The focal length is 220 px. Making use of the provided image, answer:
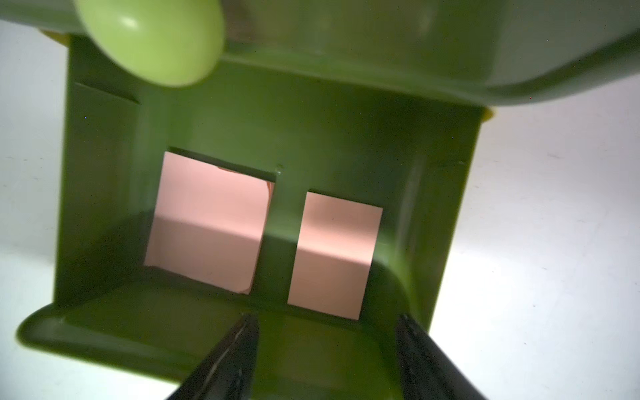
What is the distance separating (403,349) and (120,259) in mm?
179

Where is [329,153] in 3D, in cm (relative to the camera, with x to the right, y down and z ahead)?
(0.6, -2.8, 15.1)

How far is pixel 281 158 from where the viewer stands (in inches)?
5.99

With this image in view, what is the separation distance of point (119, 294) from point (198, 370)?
0.113m

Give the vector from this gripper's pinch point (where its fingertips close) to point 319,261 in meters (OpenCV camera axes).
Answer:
(-0.001, -0.009, 0.064)

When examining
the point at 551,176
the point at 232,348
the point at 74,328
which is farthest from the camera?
the point at 551,176

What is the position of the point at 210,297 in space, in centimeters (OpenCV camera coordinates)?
(-7.6, 6.3, 15.3)

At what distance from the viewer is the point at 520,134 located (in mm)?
148

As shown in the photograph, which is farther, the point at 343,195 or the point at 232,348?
the point at 343,195

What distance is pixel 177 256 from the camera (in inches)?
6.39

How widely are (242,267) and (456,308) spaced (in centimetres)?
15.5

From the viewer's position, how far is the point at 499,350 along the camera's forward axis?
161 mm

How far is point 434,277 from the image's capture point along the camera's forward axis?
115mm

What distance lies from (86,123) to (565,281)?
1.018 ft

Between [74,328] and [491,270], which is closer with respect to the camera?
[74,328]

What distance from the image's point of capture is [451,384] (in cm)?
6.2

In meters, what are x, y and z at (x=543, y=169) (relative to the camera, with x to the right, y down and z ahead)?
(0.149, -0.019, 0.149)

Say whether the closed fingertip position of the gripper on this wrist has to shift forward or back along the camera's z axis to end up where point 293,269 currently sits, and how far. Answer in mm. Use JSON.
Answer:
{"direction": "forward", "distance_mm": 65}

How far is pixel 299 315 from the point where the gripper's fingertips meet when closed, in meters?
0.069

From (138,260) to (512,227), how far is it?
26.2 centimetres

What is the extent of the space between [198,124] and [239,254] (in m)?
0.088

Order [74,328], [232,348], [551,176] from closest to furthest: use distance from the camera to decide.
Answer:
[232,348] → [74,328] → [551,176]

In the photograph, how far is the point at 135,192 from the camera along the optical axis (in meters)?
0.152

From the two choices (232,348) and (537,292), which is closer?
(232,348)

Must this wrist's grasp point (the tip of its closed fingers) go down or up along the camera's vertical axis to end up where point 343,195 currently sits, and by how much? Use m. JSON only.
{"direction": "up", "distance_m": 0.053}

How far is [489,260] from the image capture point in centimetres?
15.6

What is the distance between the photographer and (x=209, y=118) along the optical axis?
151 mm
